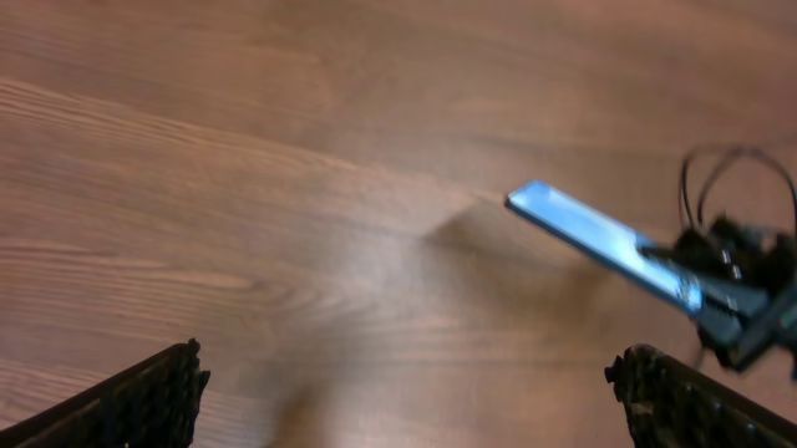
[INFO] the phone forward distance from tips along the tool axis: 21.8 cm
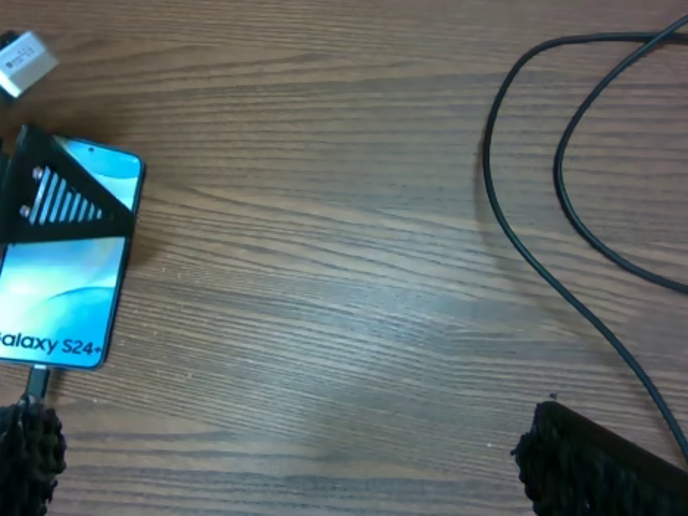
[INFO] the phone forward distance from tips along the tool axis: 20.8 cm
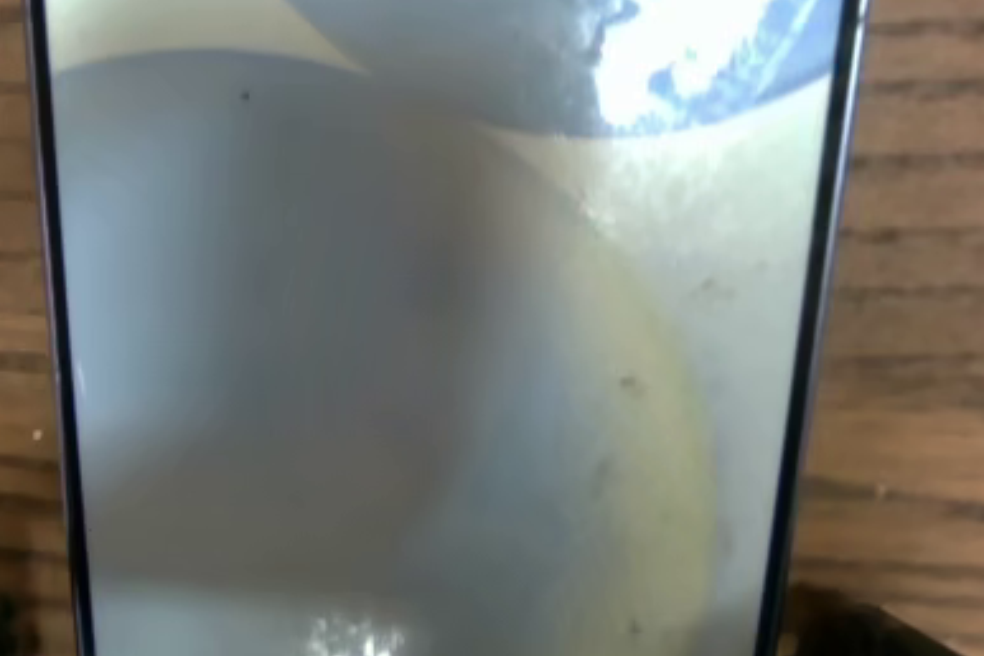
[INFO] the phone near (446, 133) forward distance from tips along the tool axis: 1.5 cm
